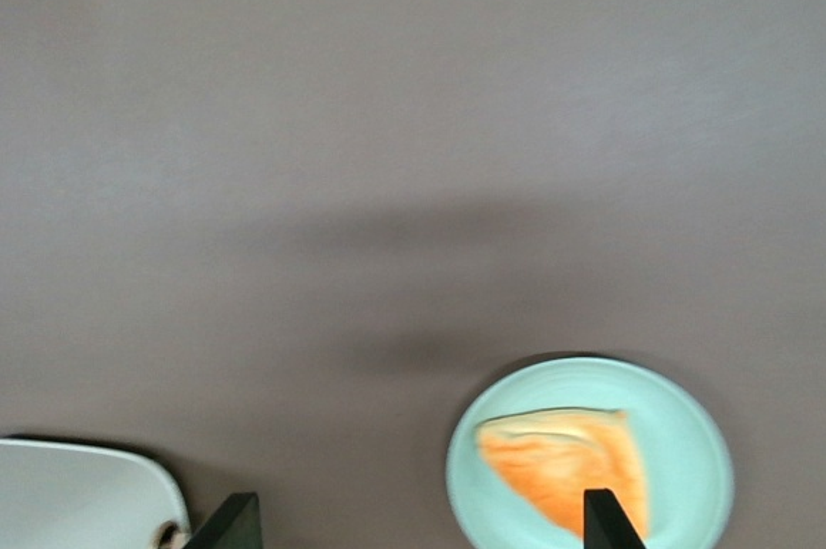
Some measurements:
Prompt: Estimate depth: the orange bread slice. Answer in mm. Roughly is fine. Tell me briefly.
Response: About 384 mm from the camera.

